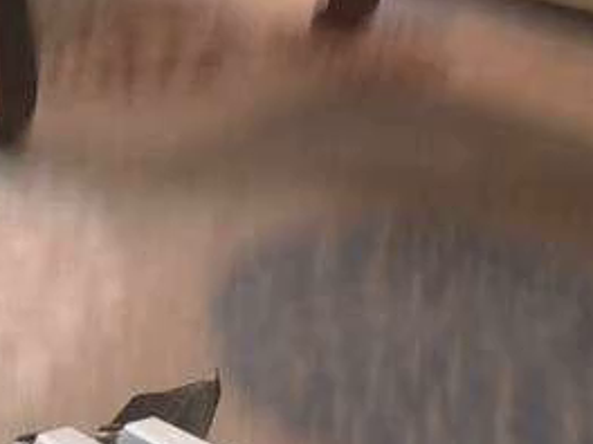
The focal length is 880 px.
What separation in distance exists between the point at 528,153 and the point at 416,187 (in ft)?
0.616

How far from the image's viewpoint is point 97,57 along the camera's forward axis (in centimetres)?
110.0

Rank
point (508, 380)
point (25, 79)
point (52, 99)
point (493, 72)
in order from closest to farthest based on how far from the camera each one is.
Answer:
1. point (508, 380)
2. point (25, 79)
3. point (52, 99)
4. point (493, 72)

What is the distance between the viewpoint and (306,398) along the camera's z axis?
0.607m

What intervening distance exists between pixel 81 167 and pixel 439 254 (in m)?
0.351

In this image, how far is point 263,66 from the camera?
1146 millimetres

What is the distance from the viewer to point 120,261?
723 mm

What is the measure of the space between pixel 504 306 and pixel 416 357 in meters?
0.116

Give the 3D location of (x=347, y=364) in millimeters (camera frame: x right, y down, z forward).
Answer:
(38, 104, 643)

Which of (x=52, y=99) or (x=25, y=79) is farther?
(x=52, y=99)

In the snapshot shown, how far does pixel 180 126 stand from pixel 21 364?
417 millimetres

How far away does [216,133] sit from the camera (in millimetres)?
971

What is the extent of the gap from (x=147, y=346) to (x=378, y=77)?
2.074ft

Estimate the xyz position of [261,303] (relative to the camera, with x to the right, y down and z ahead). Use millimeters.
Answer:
(-26, 64, 695)

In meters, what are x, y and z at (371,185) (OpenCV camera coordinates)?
(0.078, -0.038, 0.892)

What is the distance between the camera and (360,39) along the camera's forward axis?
127.6 cm

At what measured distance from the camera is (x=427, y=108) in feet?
3.558

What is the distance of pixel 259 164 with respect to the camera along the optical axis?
91.2cm

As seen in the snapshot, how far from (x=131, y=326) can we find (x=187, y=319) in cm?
4.1

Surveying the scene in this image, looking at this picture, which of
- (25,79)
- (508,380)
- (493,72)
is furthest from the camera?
(493,72)

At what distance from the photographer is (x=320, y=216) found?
0.829 meters

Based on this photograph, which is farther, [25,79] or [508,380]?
[25,79]
